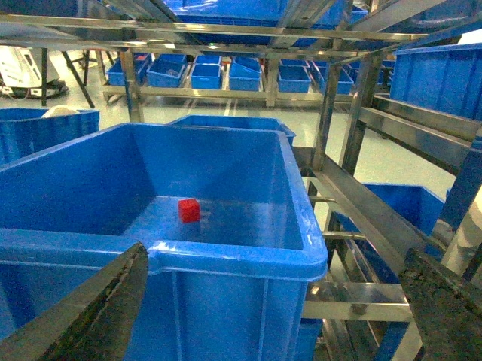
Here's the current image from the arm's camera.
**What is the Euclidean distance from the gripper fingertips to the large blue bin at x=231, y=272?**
Around 109 mm, I'd say.

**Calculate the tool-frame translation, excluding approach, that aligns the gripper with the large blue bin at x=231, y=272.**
It's 21 mm left and 81 mm down.

